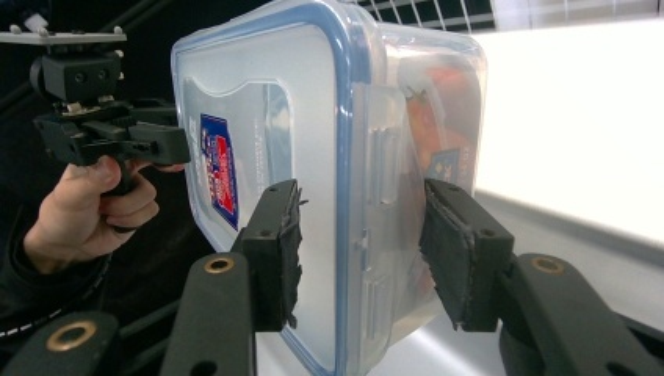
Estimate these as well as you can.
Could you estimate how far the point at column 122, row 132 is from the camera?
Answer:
about 22.5 centimeters
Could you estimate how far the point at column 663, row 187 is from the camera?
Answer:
about 32.0 centimeters
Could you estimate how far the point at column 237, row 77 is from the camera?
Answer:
about 16.9 centimeters
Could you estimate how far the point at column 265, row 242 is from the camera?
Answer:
about 7.1 centimeters
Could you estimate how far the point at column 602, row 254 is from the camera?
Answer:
about 29.9 centimeters
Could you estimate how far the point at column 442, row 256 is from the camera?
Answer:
about 8.6 centimeters
